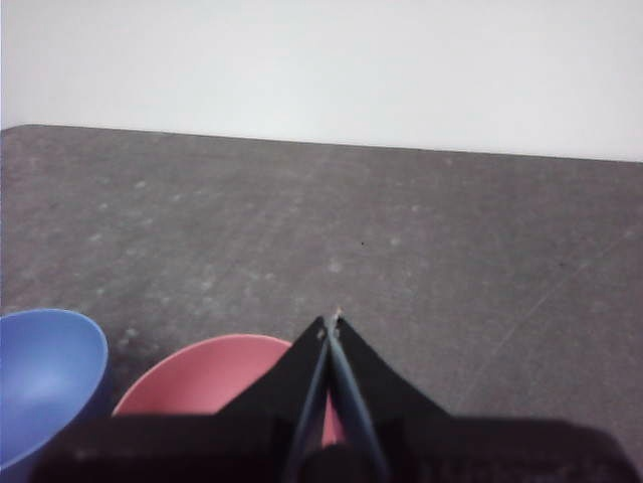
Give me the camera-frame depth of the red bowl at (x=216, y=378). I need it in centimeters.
roughly 35.2 cm
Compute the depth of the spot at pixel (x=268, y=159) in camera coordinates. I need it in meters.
roughly 0.761 m
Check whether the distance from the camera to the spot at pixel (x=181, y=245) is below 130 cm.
yes
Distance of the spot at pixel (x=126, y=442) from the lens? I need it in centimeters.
roughly 5.4 cm
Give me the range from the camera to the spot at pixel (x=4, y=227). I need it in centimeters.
roughly 61.5 cm
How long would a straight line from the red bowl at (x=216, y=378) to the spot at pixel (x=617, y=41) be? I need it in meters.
roughly 0.679 m
